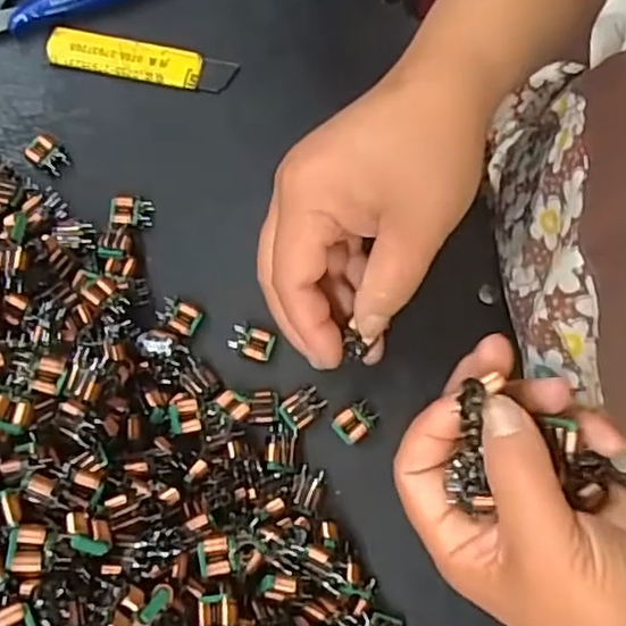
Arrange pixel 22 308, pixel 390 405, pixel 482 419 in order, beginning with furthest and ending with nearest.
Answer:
1. pixel 390 405
2. pixel 22 308
3. pixel 482 419

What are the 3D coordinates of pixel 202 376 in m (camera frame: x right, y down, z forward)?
(-0.050, 0.029, 0.317)

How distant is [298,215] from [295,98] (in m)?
0.122

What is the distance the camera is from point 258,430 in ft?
1.029

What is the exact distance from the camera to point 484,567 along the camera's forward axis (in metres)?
0.251

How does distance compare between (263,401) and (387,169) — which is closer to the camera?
(387,169)

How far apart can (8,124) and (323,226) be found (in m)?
0.191

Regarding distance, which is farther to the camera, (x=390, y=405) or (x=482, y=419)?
(x=390, y=405)

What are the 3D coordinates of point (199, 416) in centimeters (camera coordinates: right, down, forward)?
(-4.9, 4.5, 30.1)

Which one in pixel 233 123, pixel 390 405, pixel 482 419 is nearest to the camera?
pixel 482 419

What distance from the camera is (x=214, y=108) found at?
1.175 feet

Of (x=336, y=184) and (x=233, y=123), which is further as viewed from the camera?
(x=233, y=123)

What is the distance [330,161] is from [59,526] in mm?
162

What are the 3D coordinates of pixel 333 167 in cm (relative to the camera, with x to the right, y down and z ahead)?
(0.7, -5.4, 26.2)

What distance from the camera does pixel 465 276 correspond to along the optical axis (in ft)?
1.127

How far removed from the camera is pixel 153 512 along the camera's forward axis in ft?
0.849

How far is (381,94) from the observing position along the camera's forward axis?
27.1 centimetres

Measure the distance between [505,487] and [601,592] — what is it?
0.040 metres

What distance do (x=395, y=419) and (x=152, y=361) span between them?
4.44 inches

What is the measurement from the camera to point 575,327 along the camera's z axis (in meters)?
0.262

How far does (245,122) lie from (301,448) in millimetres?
167

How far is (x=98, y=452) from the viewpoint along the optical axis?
26.0cm

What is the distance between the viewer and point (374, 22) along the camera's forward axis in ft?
1.222
